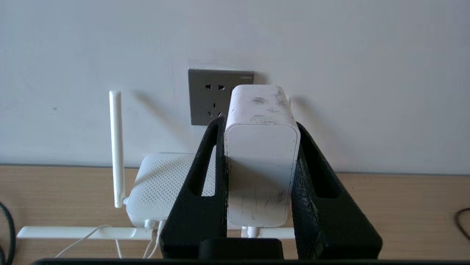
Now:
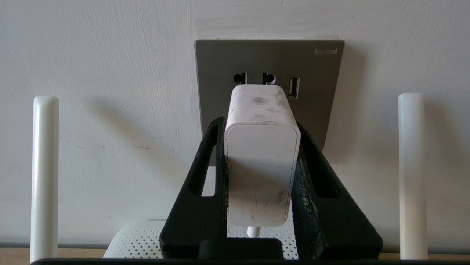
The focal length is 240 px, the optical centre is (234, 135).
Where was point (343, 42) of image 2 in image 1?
[253, 72]
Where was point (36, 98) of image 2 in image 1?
[110, 91]
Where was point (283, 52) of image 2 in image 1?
[227, 76]
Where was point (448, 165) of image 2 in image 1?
[310, 128]
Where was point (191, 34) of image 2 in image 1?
[186, 65]
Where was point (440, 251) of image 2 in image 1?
hidden
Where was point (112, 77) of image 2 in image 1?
[146, 81]
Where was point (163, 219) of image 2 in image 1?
[169, 153]
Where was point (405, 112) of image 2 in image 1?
hidden
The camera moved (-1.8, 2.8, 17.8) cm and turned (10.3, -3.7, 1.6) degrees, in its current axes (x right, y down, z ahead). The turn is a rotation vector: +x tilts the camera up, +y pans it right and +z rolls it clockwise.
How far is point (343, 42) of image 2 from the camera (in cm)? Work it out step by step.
Match in image 1: (253, 72)
Lens distortion: small
With the camera's turn undone = (253, 72) rotated by (-10.3, 3.7, -1.6) degrees = (267, 116)
Parallax in x = 267 - 343 = -76 px
Pixels from centre = 267 - 234 = 33 px
Depth = (focal length * move right - pixels from centre * move ahead) / parallax = (240 * (-1.8) - 33 * 17.8) / (-76) = (-432 - 587.4) / (-76) = -1019.4 / (-76) = 13.4 cm
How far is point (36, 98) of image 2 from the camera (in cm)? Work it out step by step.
Match in image 1: (110, 91)
Lens distortion: small
With the camera's turn undone = (110, 91) rotated by (-10.3, 3.7, -1.6) degrees = (130, 138)
Parallax in x = 130 - 36 = 94 px
Pixels from centre = 130 - 234 = -104 px
Depth = (focal length * move right - pixels from centre * move ahead) / parallax = (240 * (-1.8) - (-104) * 17.8) / 94 = (-432 - (-1851.2)) / 94 = 1419.2 / 94 = 15.1 cm
